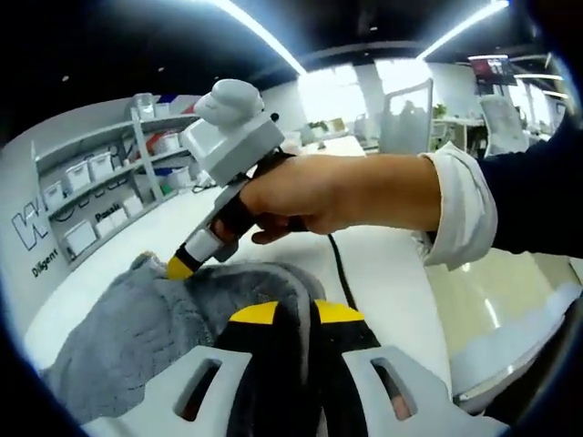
Estimate the real-world distance between pixel (139, 156) and the white table near (387, 273). No need to be exact.
=> 3297mm
Estimate the real-world distance between pixel (227, 105) and pixel (346, 320). No need to be exact.
=> 152mm
Estimate the real-world distance between pixel (272, 72) and pixel (381, 178). No need to be exact.
=> 5294mm
Estimate the real-world distance between pixel (354, 177) and pixel (321, 256). No need to be exact.
=> 91mm
Depth of pixel (354, 177) from the viewer? No need to be exact.
=> 116mm
Find which of the white table near (387, 273) and pixel (272, 72) lies farther from the camera.
=> pixel (272, 72)
